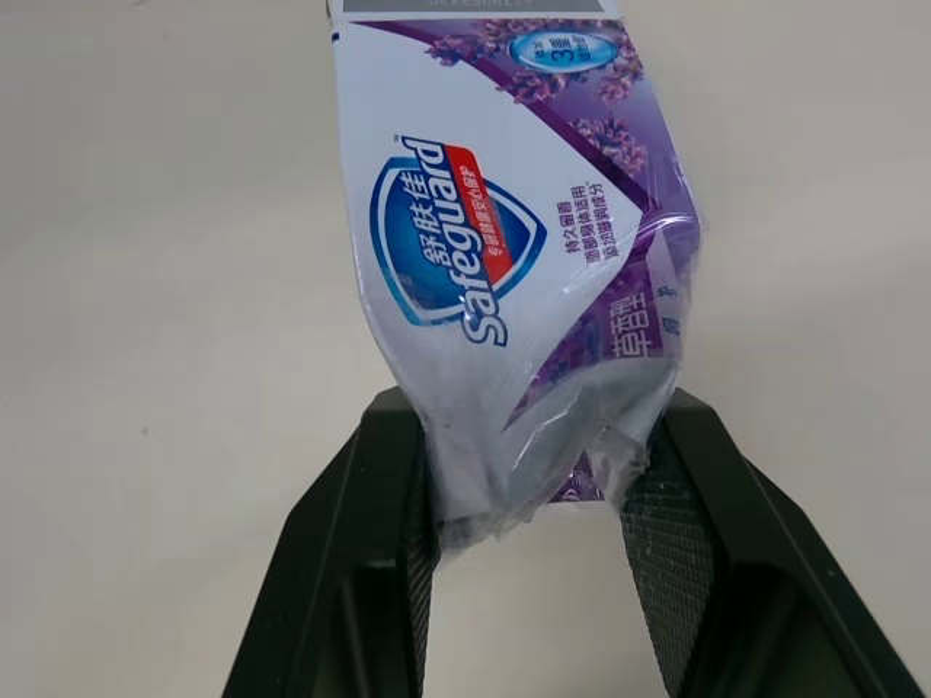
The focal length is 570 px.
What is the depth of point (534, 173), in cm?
8.9
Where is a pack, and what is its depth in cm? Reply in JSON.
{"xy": [525, 221], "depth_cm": 8.4}
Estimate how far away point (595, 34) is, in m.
0.105
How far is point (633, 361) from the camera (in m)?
0.075
